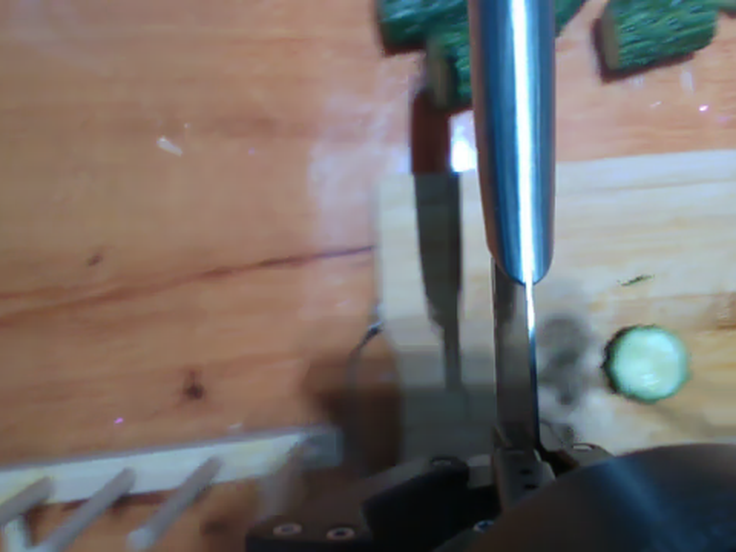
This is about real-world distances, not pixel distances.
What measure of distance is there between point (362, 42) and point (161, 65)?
10.7 cm

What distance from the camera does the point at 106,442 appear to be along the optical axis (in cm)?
37.9

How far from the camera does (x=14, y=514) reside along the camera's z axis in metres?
0.336

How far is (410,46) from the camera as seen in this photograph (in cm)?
37.2

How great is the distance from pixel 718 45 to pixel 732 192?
0.272 ft

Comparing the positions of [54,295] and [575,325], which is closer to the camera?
[575,325]

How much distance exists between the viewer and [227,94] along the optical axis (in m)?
0.376

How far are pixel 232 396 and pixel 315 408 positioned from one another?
0.045m

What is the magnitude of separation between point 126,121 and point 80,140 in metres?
0.026

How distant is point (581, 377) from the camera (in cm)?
35.2

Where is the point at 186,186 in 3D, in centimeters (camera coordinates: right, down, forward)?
(-9.7, -4.8, 37.7)

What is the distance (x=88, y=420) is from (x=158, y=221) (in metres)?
0.113

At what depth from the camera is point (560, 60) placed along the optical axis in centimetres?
36.9

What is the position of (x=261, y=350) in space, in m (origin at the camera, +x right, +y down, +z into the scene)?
(-0.057, 0.040, 0.376)

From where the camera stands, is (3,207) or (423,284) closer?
(423,284)

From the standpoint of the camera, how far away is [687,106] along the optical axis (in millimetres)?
367

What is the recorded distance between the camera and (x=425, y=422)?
356 mm

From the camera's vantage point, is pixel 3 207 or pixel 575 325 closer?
pixel 575 325

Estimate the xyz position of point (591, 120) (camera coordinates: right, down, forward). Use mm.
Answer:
(120, -84, 368)

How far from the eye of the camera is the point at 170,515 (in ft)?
0.943

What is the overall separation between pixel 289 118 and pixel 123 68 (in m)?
0.091
